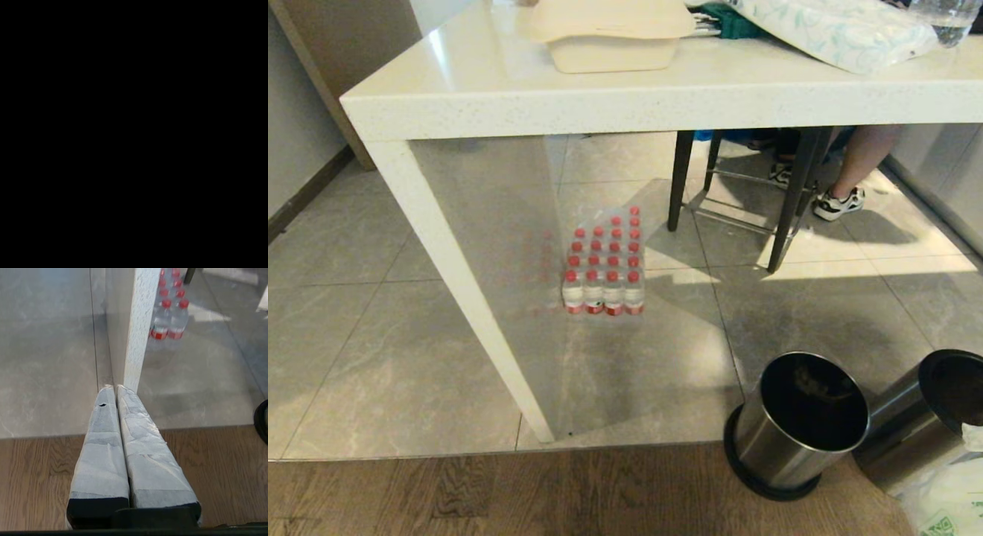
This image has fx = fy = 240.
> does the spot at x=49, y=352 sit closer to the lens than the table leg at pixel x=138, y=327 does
No.
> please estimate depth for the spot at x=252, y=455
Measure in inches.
33.1 inches.
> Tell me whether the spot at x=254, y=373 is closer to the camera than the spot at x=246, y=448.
No.
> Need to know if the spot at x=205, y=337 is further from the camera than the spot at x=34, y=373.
Yes.
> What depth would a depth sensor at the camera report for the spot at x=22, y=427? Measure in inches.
30.9 inches.
